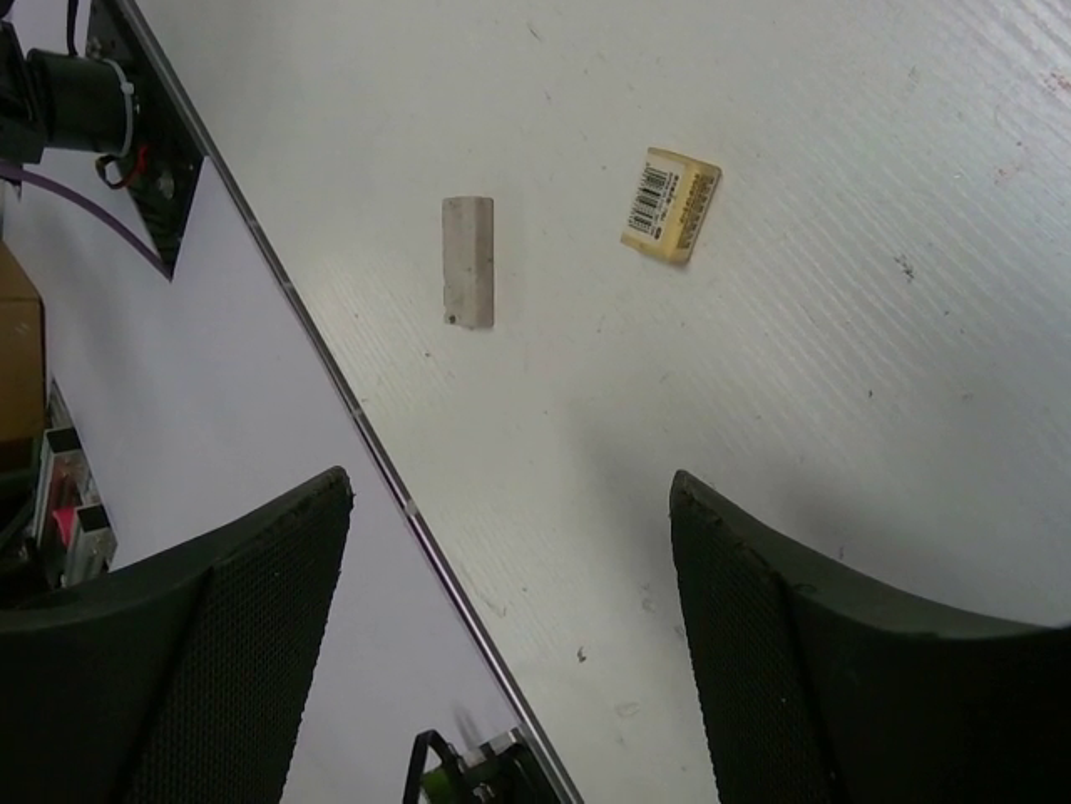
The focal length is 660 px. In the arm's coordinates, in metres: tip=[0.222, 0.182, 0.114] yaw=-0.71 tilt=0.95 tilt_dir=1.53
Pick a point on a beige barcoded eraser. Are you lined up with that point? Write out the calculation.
Beige barcoded eraser: pixel (671, 201)
Going straight down, the gripper lands at: (714, 417)
Error right in the image ≈ -0.012 m
Error up in the image ≈ 0.071 m
Image right, in the arm's axes = (cos(yaw), sin(yaw)) = (cos(-0.71), sin(-0.71)) = (0.758, -0.652)
Image up, in the arm's axes = (-sin(yaw), cos(yaw)) = (0.652, 0.758)
Move = error right · image right + error up · image up = -0.012 · (0.758, -0.652) + 0.071 · (0.652, 0.758) = (0.037, 0.062) m
Goal = tip + move = (0.222, 0.182) + (0.037, 0.062) = (0.259, 0.244) m
Distance to move = √(0.037² + 0.062²) = 0.072 m
Lined up (within 0.02 m)? 0.072 ≥ 0.02, so no
